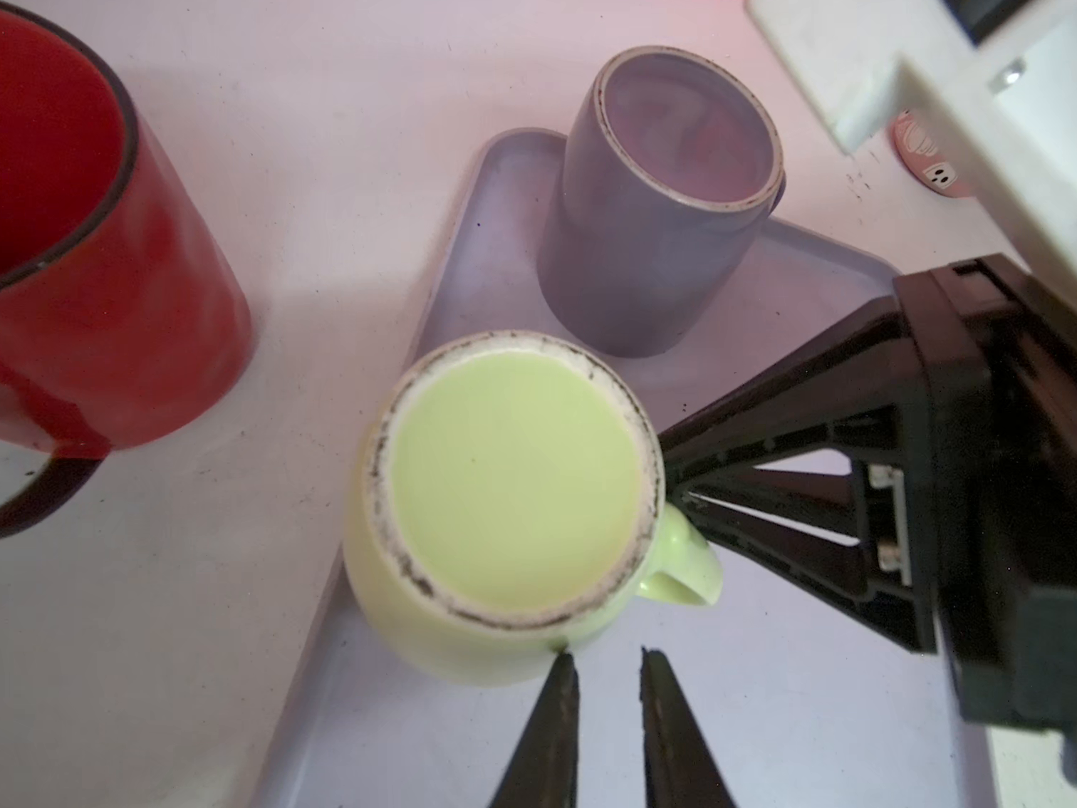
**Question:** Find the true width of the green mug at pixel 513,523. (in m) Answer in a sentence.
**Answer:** The green mug at pixel 513,523 is roughly 0.065 metres across.

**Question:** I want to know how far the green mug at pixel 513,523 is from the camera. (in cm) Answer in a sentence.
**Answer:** The range from the camera to the green mug at pixel 513,523 is 9.1 centimetres.

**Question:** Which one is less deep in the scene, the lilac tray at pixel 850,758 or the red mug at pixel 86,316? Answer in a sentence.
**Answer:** The nearer to the camera, of the lilac tray at pixel 850,758 and the red mug at pixel 86,316, is the red mug.

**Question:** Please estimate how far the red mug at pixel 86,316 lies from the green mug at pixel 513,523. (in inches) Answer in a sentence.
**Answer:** Measured point to point, the red mug at pixel 86,316 and the green mug at pixel 513,523 are 4.6 inches apart.

